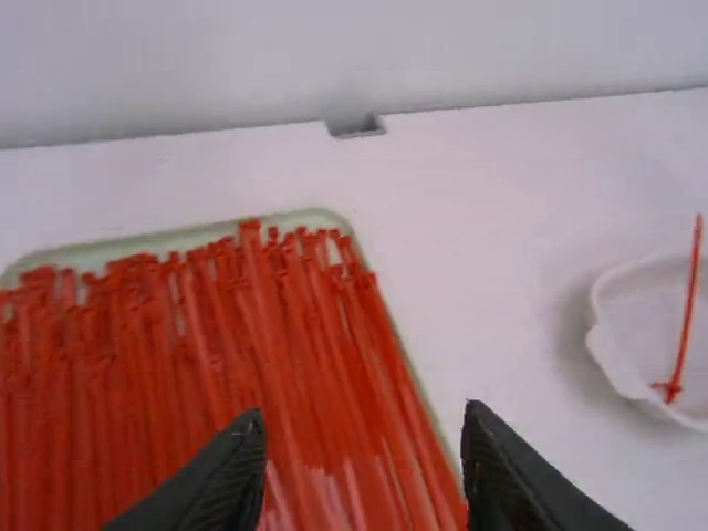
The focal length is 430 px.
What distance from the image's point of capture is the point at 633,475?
1.056 feet

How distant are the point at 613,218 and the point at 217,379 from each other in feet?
1.466

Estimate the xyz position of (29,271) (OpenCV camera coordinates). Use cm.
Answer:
(-23.7, 0.1, 30.3)

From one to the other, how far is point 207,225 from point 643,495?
39.3 centimetres

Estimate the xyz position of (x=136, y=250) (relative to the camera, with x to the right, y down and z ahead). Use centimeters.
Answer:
(-17.5, -1.5, 33.2)

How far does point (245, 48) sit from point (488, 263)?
30.1 centimetres

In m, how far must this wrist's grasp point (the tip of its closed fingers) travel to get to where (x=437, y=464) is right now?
0.224

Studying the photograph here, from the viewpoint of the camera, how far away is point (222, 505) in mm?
66

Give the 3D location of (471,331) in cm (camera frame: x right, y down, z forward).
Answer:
(9.1, 5.2, 36.3)

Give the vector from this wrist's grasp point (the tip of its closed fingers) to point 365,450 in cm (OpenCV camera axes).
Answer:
(0.1, 8.5, 19.0)

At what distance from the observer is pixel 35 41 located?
1.080 ft

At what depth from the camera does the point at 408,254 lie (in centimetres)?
39.4

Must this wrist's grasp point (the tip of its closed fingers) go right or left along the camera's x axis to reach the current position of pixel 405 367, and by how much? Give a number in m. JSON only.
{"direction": "right", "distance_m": 0.031}

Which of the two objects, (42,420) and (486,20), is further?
(486,20)

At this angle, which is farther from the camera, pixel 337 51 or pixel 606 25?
pixel 606 25

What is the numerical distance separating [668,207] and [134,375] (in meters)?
0.589

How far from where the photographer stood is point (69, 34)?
333 millimetres

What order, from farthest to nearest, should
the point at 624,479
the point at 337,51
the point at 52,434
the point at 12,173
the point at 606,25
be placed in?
the point at 606,25, the point at 337,51, the point at 12,173, the point at 624,479, the point at 52,434

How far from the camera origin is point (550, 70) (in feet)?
1.872

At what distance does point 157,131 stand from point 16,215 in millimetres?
149

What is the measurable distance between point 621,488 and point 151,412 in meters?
0.333

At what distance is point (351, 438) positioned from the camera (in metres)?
0.287

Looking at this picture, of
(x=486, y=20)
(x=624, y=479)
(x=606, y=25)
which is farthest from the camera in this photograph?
(x=606, y=25)

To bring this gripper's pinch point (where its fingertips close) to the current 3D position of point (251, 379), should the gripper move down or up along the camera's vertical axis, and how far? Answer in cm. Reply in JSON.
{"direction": "down", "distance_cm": 4.0}

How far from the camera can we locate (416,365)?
33.3 cm

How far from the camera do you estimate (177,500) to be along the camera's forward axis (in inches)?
2.26

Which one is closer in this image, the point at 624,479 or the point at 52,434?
the point at 52,434
